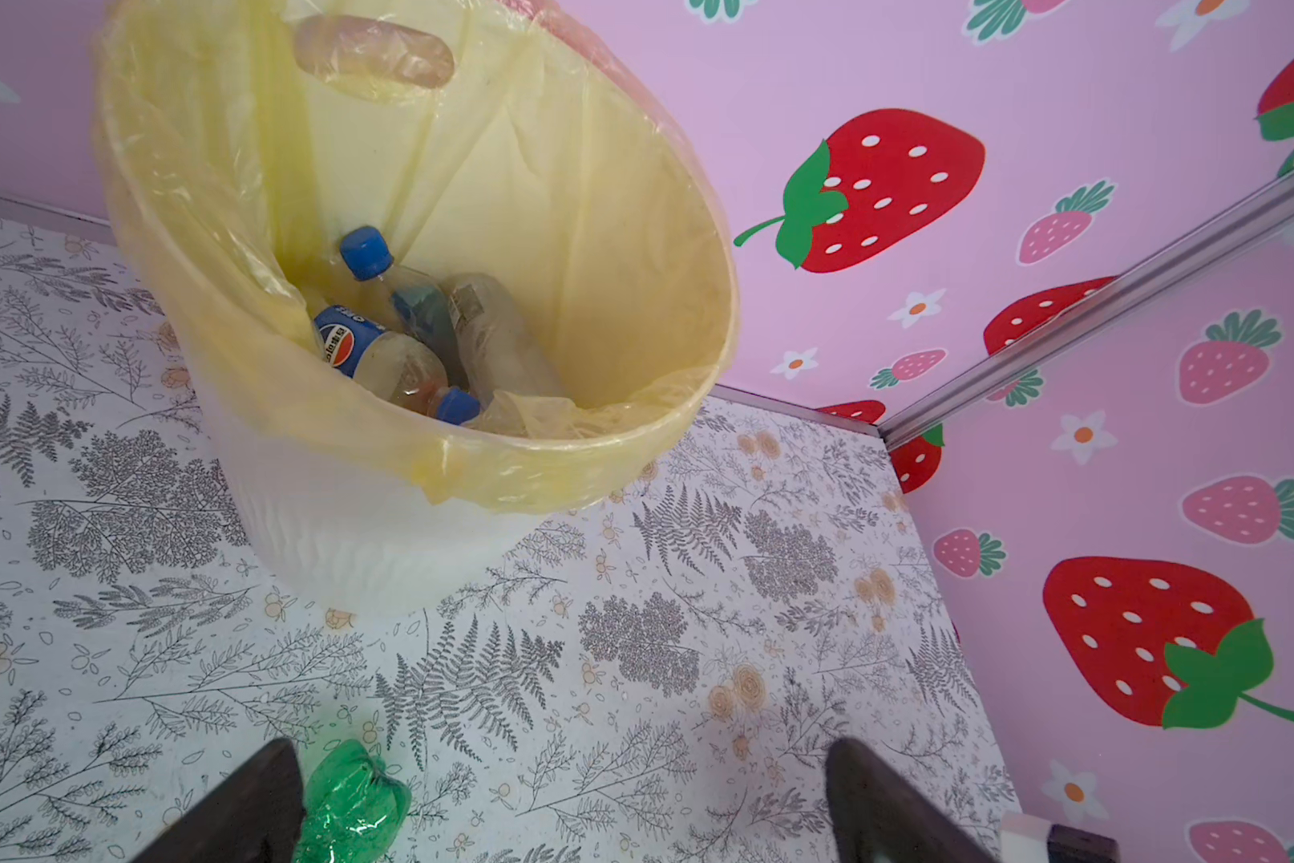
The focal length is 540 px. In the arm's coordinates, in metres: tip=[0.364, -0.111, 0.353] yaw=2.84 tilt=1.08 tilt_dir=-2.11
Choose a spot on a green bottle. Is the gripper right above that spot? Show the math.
Green bottle: at (341, 837)
Where the gripper would land: (367, 813)
Gap right in the image ≈ -0.011 m
Gap up in the image ≈ -0.011 m
Image right, in the arm's axes = (cos(yaw), sin(yaw)) = (cos(2.84), sin(2.84)) = (-0.955, 0.297)
Image up, in the arm's axes = (-sin(yaw), cos(yaw)) = (-0.297, -0.955)
Move = gap right × image right + gap up × image up = -0.011 × (-0.955, 0.297) + (-0.011) × (-0.297, -0.955) = (0.014, 0.007) m
Target = tip + move = (0.364, -0.111) + (0.014, 0.007) = (0.378, -0.104) m
Length of the move = √(0.014² + 0.007²) = 0.016 m
Lined up (within 0.02 m)? 0.016 < 0.02, so yes
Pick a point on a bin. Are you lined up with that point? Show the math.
Bin: at (363, 538)
Where the gripper would land: (367, 813)
Gap right in the image ≈ -0.035 m
Gap up in the image ≈ 0.101 m
Image right, in the arm's axes = (cos(yaw), sin(yaw)) = (cos(2.84), sin(2.84)) = (-0.955, 0.297)
Image up, in the arm's axes = (-sin(yaw), cos(yaw)) = (-0.297, -0.955)
Move = gap right × image right + gap up × image up = -0.035 × (-0.955, 0.297) + 0.101 × (-0.297, -0.955) = (0.003, -0.107) m
Target = tip + move = (0.364, -0.111) + (0.003, -0.107) = (0.367, -0.218) m
Length of the move = √(0.003² + (-0.107)²) = 0.107 m
Lined up (within 0.02 m)? 0.107 ≥ 0.02, so no
